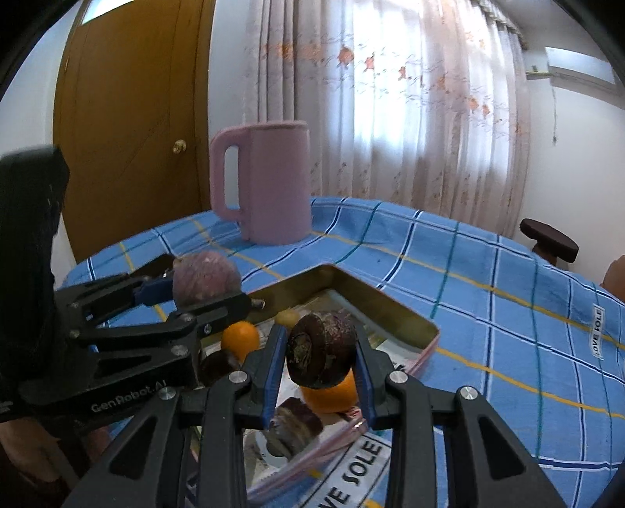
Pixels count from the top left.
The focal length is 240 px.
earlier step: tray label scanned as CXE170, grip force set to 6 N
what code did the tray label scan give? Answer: The tray label scanned as CXE170.
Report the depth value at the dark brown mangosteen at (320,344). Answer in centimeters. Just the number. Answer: 9.7
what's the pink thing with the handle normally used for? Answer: Holding and pouring drinks
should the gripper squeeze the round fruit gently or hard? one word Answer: Gently
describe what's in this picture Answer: A black gripper holds a dark round fruit over a tray of fruit on a blue plaid cloth, with a pink pitcher, a wooden door and a curtained window behind.
